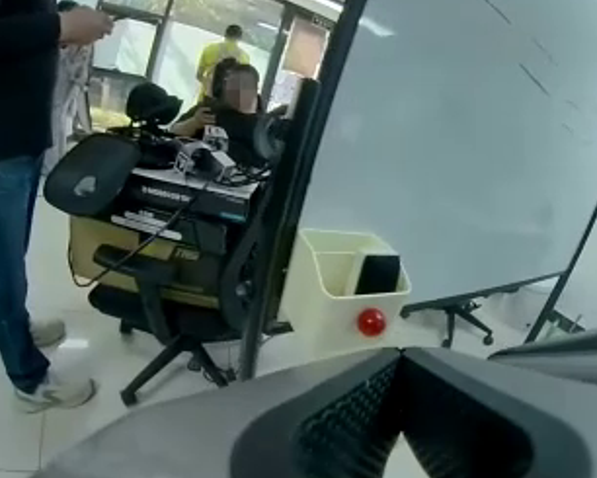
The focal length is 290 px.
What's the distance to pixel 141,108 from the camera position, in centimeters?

That's 92.3 centimeters.

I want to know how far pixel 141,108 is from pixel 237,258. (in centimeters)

~59.0 centimeters

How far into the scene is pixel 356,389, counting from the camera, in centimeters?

It's 8.3 centimeters away.

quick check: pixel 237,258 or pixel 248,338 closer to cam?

Pixel 248,338 is closer to the camera.

